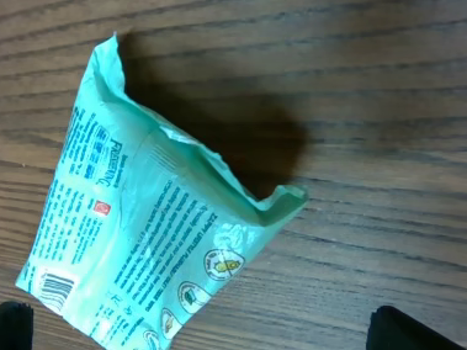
If the robot picked up the printed barcode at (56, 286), it would carry it to the packet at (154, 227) by moving it to the right in the frame.
In this shot, the vertical image direction of the packet with respect to the printed barcode is up.
